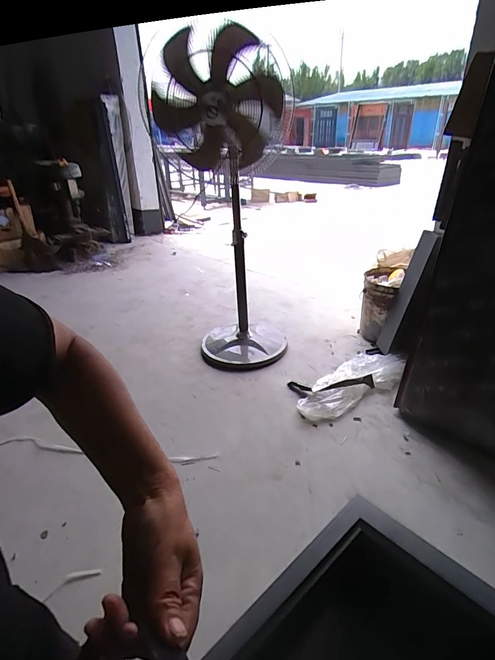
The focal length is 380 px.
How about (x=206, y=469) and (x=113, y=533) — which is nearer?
(x=113, y=533)

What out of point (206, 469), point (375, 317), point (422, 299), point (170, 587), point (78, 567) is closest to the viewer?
point (170, 587)

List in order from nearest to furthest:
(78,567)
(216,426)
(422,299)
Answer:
(78,567)
(216,426)
(422,299)

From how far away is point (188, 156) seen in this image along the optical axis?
1615 mm

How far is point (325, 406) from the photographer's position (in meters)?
1.479

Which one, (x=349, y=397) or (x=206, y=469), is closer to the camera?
(x=206, y=469)

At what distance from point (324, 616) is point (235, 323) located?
1.568 meters

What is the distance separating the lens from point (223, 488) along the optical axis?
1.235 metres

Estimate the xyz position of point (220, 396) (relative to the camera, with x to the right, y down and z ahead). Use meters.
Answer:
(-0.116, 0.289, 1.655)

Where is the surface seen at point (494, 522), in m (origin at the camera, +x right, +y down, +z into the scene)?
(0.708, 0.554, 1.089)

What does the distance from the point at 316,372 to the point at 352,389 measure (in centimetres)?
24.4

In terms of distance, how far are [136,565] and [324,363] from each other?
1601mm

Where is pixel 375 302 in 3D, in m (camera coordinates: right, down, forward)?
(0.642, -0.139, 1.910)

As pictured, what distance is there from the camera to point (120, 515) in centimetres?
119.4

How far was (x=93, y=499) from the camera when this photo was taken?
3.998ft

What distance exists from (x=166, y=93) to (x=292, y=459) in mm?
1417

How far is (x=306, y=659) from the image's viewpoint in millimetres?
772

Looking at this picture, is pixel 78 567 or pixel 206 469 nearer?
pixel 78 567

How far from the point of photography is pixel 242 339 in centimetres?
198.6

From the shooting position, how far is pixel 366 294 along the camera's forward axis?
193.1 cm

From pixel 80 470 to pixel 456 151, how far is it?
79.55 inches

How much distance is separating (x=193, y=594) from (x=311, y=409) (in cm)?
122.5

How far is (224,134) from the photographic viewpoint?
1435 mm
